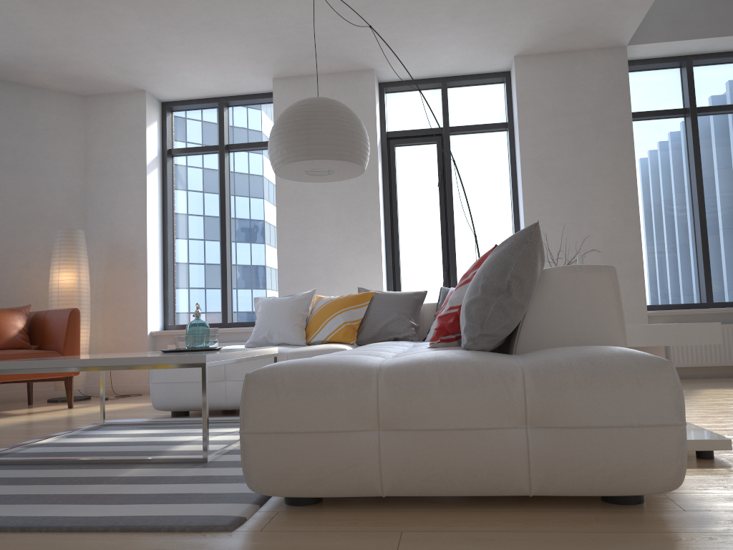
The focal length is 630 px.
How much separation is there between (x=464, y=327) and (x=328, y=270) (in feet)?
12.6

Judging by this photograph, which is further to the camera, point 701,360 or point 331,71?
point 331,71

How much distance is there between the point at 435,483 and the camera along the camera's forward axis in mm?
1782

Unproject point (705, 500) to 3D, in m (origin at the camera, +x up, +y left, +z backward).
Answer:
(-0.64, -0.96, -1.80)

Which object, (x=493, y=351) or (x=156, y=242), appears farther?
(x=156, y=242)

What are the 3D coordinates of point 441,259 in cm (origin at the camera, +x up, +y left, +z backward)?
(15, -74, -627)

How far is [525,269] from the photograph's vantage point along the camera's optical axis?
6.95ft

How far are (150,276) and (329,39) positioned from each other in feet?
9.30

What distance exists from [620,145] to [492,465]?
15.4 feet

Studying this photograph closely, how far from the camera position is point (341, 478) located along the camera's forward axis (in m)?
1.81

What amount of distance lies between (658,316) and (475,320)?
13.7 feet

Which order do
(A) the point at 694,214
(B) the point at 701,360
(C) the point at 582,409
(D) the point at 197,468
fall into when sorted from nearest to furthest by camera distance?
1. (C) the point at 582,409
2. (D) the point at 197,468
3. (B) the point at 701,360
4. (A) the point at 694,214

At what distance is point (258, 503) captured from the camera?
1.92m

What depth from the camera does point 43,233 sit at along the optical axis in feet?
19.9

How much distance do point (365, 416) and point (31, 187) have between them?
5.44 meters

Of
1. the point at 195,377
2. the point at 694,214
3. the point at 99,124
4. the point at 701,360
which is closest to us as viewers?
the point at 195,377

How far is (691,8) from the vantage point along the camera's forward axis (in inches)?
224

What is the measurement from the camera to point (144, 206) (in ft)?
20.5

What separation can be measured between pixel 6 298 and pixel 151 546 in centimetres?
509

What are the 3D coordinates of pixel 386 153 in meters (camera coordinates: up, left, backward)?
(1.21, -0.20, -6.30)

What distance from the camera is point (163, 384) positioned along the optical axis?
4.13 metres

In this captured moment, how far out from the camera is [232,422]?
3658 mm
